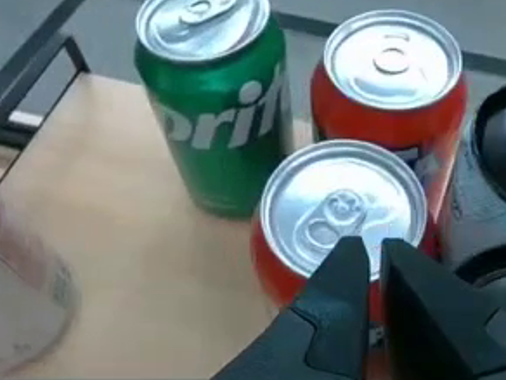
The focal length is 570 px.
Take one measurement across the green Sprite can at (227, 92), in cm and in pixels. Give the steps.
Physical span ≈ 6.0 cm
Endpoints: (158, 120), (285, 70)
Span in the image = √((285 - 158)² + (120 - 70)²) = 136 px
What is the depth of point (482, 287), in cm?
13.4
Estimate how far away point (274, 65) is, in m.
0.241
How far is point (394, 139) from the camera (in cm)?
21.4
